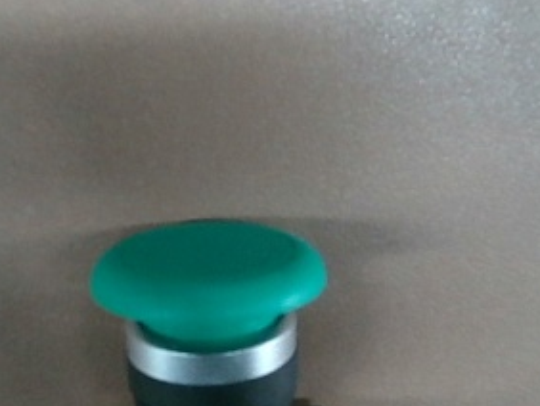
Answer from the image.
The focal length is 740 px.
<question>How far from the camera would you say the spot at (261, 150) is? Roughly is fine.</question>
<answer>It's about 0.14 m away.</answer>
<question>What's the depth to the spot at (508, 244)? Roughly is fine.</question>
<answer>About 0.14 m.</answer>
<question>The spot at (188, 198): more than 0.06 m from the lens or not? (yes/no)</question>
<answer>yes</answer>
